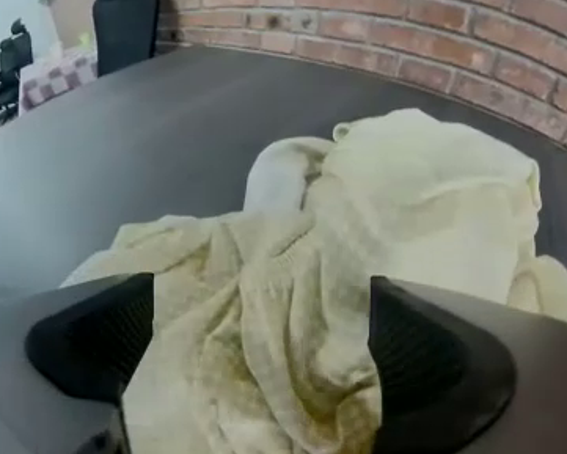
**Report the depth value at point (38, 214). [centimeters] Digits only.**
19.8

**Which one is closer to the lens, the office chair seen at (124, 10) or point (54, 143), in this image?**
point (54, 143)

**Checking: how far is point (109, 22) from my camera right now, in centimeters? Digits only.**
56.1

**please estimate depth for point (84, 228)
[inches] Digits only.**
7.7

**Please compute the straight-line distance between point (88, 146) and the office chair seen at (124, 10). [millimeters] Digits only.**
751

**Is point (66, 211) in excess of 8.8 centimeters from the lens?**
yes

